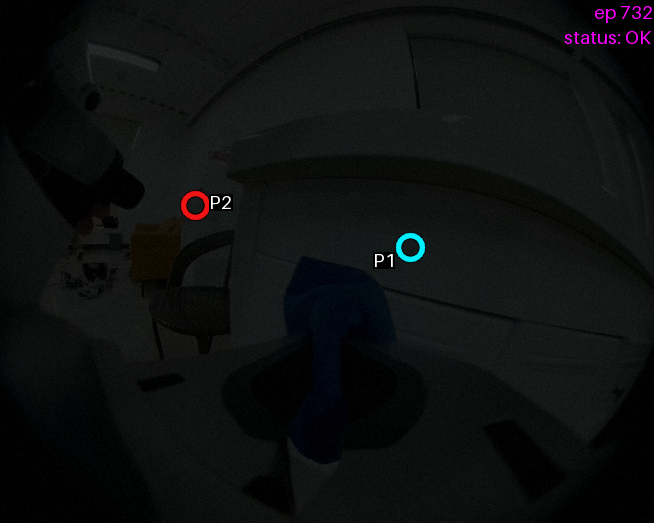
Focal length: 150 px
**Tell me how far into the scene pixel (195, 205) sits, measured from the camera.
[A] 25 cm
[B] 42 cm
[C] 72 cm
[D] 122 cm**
C

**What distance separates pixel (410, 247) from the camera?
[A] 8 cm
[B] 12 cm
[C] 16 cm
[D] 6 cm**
B

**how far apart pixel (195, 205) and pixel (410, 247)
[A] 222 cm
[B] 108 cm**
B

